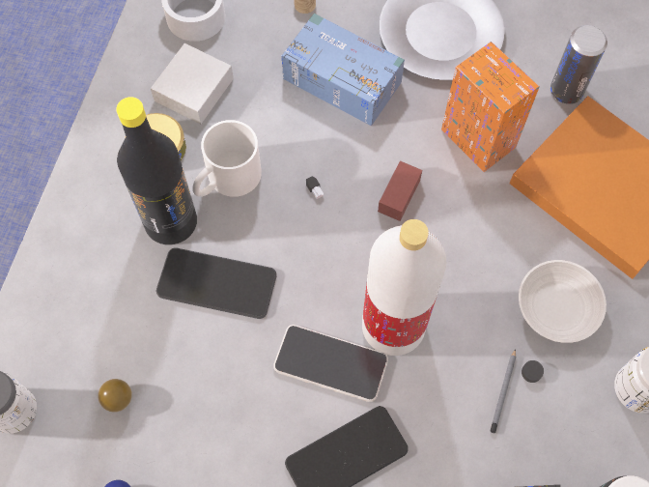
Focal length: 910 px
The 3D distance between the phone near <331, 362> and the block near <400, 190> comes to 0.9 feet.
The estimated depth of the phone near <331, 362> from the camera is 4.0 feet.
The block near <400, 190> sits 4.3 feet from the camera.
